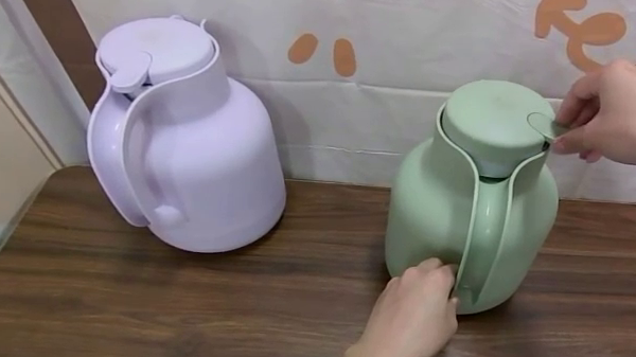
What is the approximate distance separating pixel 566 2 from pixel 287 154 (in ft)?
1.214

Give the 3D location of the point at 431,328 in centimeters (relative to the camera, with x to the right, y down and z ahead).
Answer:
(7.8, 11.7, 34.0)

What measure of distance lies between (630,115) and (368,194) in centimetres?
41.6

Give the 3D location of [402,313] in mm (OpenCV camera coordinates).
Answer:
(59, 106, 348)

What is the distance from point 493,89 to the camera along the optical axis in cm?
39.0

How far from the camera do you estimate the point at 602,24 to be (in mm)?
469

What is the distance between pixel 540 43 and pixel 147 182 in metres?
0.402

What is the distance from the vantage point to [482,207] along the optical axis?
0.357 metres

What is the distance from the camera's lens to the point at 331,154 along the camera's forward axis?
65.8 cm

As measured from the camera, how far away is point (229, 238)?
572 mm

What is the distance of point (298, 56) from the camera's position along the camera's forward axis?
55.1cm

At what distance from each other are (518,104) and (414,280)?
0.554 feet

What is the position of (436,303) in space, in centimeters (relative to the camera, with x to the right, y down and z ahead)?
(8.3, 9.9, 34.9)

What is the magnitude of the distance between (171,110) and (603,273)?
0.514 metres

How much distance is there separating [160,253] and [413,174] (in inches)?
13.05

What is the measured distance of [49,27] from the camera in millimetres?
573

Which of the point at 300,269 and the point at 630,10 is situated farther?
the point at 300,269

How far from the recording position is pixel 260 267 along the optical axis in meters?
0.600

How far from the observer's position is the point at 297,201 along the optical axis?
670 millimetres
